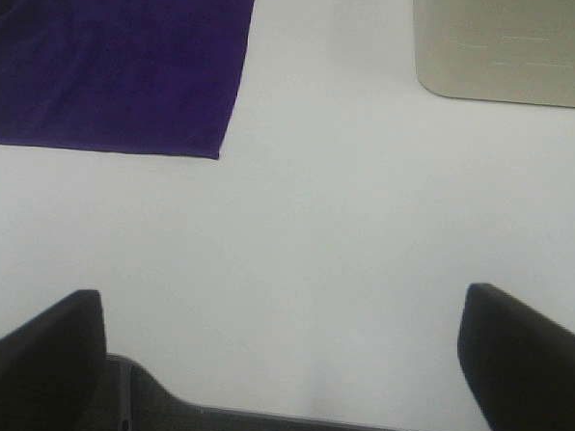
Operator: Checking: how far is pixel (157, 224) from pixel (547, 277)? Use centimeters. Leave out the unit.
Robot: 30.4
Operator: How far away from the viewer does pixel (214, 15) sit? Use centimeters. Leave out the unit.
Robot: 51.6
Operator: Which is the far one, pixel (366, 136) or pixel (417, 336)?
Robot: pixel (366, 136)
Operator: what depth is pixel (482, 204) at
Use centimeters. Leave out the unit.
Robot: 40.2
Operator: What depth does the camera see pixel (547, 277) at? Use centimeters. Leave out the unit.
Robot: 36.9
Operator: Roughly how far is pixel (366, 136) from pixel (266, 185) in the actual scene? Use centimeters. Leave out the unit.
Robot: 10.4
Operator: I want to know how far pixel (157, 224) is from the camera. Use centimeters. Leave out the unit.
Robot: 39.6
Operator: How far does the camera sit from pixel (266, 185)? Use centimeters. Leave out the unit.
Robot: 41.4
